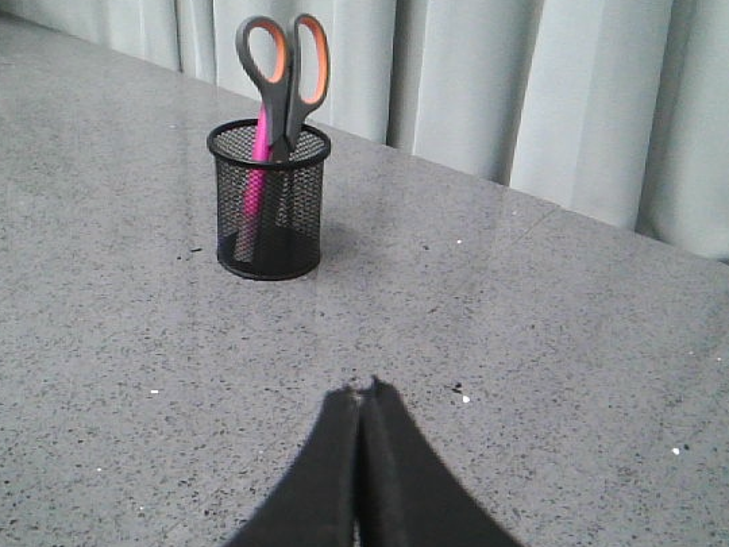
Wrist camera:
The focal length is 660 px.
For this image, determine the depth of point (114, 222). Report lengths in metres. 0.548 m.
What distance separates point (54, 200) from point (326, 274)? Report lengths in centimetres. 25.2 cm.
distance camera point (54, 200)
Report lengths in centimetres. 57.0 cm.
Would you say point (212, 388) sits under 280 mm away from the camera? Nope.
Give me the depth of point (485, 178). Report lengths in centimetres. 71.6 cm.
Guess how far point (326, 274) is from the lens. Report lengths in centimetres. 51.0 cm.
